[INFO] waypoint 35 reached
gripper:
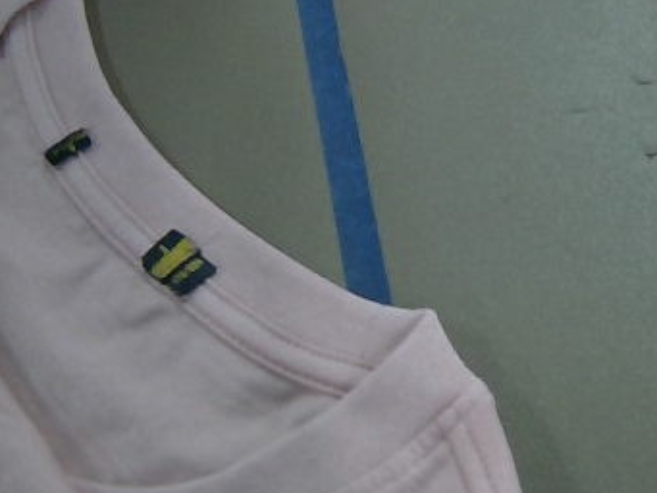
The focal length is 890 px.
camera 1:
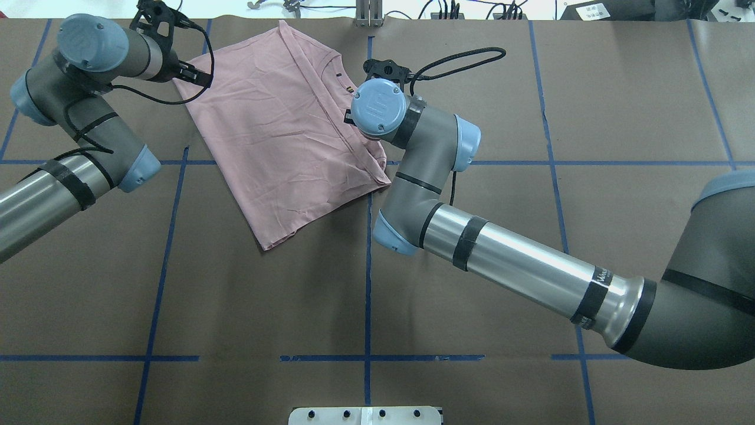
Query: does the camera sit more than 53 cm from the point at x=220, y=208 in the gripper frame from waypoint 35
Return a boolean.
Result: false
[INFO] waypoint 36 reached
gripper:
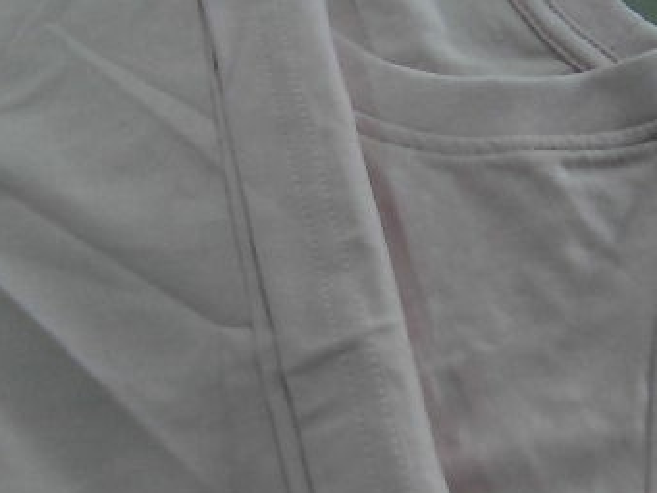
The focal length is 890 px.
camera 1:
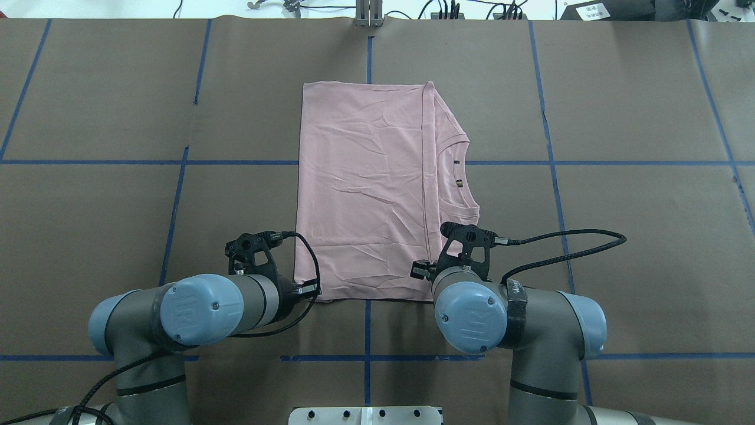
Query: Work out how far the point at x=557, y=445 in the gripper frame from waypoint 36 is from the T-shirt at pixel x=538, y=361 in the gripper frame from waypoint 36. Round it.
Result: around 2 cm
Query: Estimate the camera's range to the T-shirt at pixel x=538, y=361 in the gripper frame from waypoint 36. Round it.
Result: around 19 cm
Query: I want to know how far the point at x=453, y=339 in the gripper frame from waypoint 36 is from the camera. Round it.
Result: around 19 cm
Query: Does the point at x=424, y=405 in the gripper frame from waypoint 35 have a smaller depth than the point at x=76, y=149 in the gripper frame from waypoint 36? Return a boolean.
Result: true
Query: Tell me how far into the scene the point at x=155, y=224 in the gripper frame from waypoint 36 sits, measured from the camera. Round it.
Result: around 21 cm
